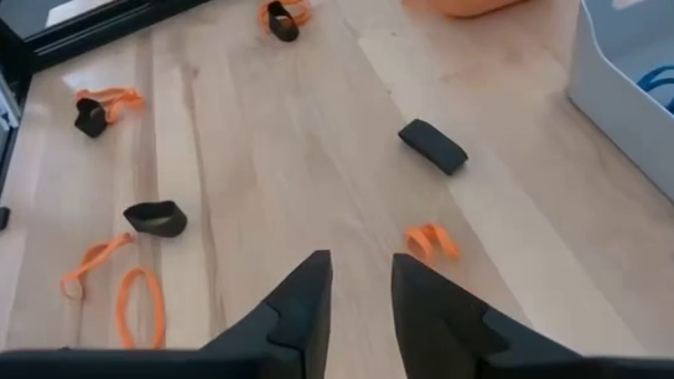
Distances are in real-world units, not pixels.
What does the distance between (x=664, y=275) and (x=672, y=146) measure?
7.6 centimetres

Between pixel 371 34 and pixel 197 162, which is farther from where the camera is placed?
pixel 371 34

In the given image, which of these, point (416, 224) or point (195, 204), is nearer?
point (416, 224)

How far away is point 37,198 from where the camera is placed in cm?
40.5

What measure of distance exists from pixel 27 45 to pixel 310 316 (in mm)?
676

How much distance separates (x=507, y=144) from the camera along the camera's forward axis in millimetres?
315

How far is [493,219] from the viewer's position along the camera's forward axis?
0.927 ft

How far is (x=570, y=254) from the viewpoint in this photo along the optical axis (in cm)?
25.8

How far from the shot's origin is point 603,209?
26.9cm

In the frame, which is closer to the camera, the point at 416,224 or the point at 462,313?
the point at 462,313

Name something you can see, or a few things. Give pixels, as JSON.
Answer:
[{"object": "black band", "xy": [433, 146]}]

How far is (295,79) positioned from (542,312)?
306mm

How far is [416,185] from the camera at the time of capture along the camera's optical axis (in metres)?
0.31

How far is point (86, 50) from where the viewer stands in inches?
21.78

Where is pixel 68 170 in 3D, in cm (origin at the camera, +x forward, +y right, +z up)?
(41.9, -28.6, 2.0)

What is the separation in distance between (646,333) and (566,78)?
0.684 ft

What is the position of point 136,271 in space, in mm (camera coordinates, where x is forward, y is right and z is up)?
(324, -165, -68)

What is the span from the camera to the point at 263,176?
35.3 cm
